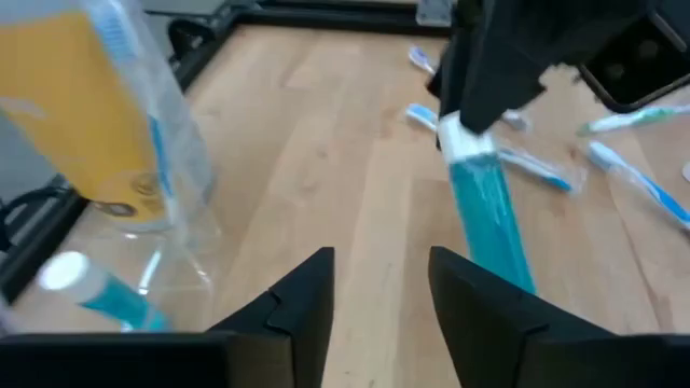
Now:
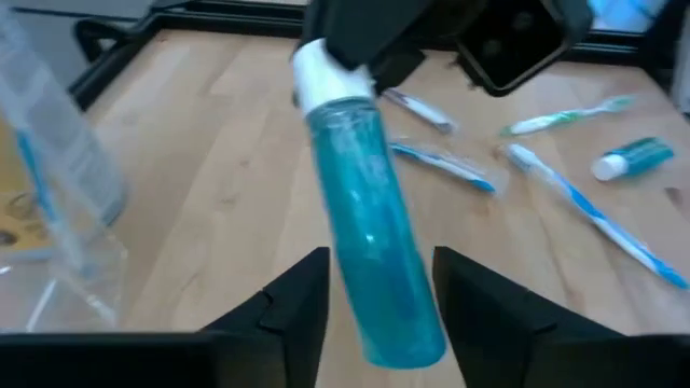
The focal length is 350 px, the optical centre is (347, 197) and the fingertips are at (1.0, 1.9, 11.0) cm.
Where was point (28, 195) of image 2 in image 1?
[150, 174]
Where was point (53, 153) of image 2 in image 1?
[171, 138]
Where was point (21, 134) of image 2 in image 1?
[153, 120]
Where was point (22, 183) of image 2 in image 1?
[146, 163]
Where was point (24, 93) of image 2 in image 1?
[155, 84]
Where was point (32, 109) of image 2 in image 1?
[160, 99]
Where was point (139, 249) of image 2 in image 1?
[229, 228]
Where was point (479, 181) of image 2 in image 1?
[554, 179]
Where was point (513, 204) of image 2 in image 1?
[592, 204]
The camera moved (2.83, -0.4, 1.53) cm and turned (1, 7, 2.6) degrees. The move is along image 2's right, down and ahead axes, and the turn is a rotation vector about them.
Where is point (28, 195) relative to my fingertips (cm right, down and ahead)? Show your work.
Same point in image 1: (150, 174)
Lens distortion: small
With the camera's turn undone = (150, 174) rotated by (-1, -7, -2.6) degrees = (89, 189)
Parallax in x = 89 − 28 = 61 px
Pixels from centre = 89 − 347 = -258 px
Depth = (focal length × move right − pixels from centre × move ahead) / parallax = (350 × 2.83 − (-258) × 1.53) / 61 = (990.5 − (-394.74)) / 61 = 1385.24 / 61 = 22.7 cm
Right of the camera ≈ -21.0 cm
Down from the camera ≈ -0.1 cm
Offset = (right, down, depth) − fingertips = (-21.0, -0.1, 22.7) − (1.0, 1.9, 11.0) = (-22.0, -2.0, 11.7) cm
Would the fingertips close on that exact spot? no
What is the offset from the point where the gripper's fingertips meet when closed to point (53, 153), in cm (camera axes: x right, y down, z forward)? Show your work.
Same point in image 1: (171, 138)
Lens distortion: small
With the camera's turn undone = (171, 138) rotated by (-1, -7, -2.6) degrees = (112, 150)
Parallax in x = 112 − 53 = 59 px
Pixels from centre = 112 − 347 = -235 px
Depth = (focal length × move right − pixels from centre × move ahead) / parallax = (350 × 2.83 − (-235) × 1.53) / 59 = (990.5 − (-359.55)) / 59 = 1350.05 / 59 = 22.9 cm
Right of the camera ≈ -19.5 cm
Down from the camera ≈ -2.9 cm
Offset = (right, down, depth) − fingertips = (-19.5, -2.9, 22.9) − (1.0, 1.9, 11.0) = (-20.5, -4.8, 11.9) cm
Would the fingertips close on that exact spot? no
